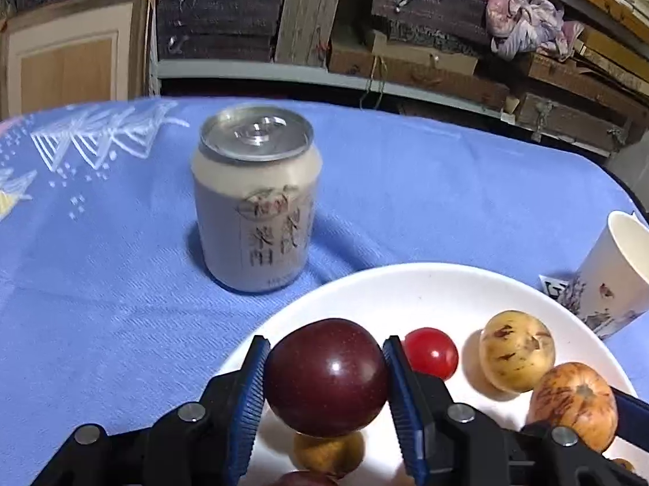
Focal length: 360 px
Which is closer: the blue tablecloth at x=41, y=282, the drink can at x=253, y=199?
The drink can
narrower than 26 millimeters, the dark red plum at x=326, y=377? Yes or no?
No
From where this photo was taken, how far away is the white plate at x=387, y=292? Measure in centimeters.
18 centimeters
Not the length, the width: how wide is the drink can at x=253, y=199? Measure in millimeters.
60 millimeters
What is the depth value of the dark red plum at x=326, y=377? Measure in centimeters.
9 centimeters
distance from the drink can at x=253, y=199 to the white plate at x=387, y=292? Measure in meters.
0.08 meters
